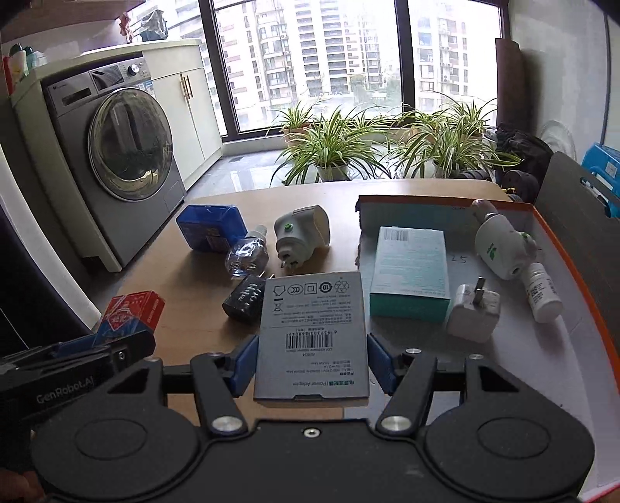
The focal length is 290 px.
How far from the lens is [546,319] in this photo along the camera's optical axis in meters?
0.20

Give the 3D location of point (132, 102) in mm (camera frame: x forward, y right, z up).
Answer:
(849, -719, 677)

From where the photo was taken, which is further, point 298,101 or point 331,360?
point 298,101

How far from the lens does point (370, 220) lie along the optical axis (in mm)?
335

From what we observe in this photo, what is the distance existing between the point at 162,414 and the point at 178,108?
5.359 feet

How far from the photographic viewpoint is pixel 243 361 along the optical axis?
10.7 cm

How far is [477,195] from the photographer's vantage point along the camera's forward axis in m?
0.39

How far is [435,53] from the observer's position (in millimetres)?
1257

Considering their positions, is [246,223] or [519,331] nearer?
[519,331]

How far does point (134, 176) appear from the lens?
949 millimetres

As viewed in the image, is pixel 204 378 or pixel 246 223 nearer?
pixel 204 378

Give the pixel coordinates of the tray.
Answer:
(574, 279)

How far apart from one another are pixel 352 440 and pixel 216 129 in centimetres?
201.3

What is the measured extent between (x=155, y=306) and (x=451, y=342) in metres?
0.24

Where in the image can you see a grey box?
(313,337)

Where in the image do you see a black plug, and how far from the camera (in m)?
(245,298), 0.263 m

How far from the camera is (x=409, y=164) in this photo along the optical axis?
1025mm

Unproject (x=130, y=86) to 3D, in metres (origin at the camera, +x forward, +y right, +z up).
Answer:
(0.827, -0.742, 0.756)

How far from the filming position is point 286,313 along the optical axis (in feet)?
0.46

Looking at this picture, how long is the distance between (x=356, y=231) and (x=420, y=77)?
1.66m
